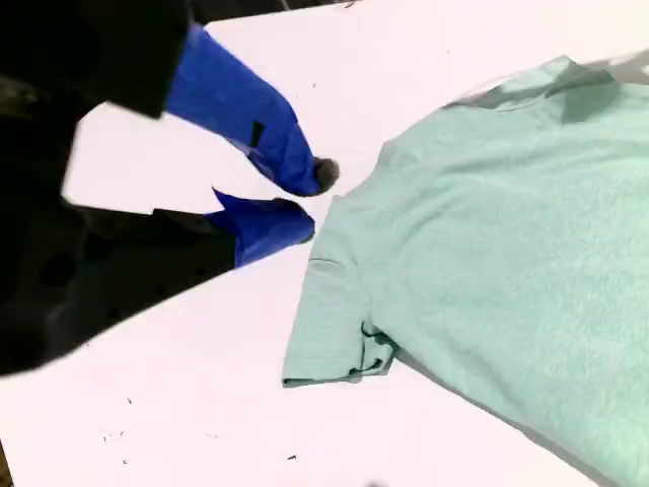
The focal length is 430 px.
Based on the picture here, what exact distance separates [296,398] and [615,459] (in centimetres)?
13.6

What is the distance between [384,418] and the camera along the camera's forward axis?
196 mm

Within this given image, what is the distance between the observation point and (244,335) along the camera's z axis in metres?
0.262

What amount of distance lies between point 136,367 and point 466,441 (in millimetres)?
219

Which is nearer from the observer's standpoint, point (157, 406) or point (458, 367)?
point (458, 367)

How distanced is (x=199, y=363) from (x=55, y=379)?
0.456 feet

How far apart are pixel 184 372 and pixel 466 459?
17.5cm

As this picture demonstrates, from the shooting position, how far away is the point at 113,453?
261 millimetres

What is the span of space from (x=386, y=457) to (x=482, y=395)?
4.9 centimetres

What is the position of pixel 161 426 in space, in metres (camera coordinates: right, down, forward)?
(-0.106, 0.121, 0.255)

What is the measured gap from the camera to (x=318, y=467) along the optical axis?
0.198 m

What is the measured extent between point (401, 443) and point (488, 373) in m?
0.049

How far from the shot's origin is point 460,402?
0.184 meters

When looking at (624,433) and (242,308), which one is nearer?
(624,433)

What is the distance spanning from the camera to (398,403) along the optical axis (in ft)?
0.646

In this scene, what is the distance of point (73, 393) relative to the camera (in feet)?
1.009

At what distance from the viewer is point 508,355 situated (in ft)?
0.603

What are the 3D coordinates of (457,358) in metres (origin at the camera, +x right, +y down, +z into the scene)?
(0.049, 0.060, 0.193)

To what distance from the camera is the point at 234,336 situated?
0.872 ft

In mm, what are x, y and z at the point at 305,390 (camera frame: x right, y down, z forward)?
(-21, 87, 222)

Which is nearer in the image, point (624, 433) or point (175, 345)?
point (624, 433)
